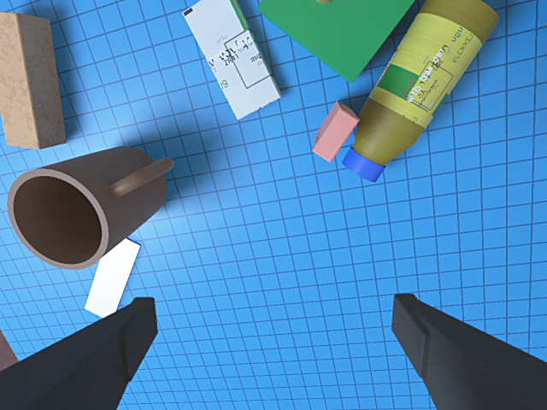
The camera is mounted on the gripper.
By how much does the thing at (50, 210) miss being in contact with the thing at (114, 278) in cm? 2.1
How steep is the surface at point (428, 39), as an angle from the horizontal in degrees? 31
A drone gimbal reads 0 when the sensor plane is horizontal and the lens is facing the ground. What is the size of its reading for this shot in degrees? 22
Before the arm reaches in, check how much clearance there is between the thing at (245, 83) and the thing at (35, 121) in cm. 11.8
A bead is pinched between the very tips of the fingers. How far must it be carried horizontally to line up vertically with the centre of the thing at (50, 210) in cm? 16.6
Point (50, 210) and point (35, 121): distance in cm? 7.5
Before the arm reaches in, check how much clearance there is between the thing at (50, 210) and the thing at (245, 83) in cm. 6.0
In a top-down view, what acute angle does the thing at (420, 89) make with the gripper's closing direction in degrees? 63
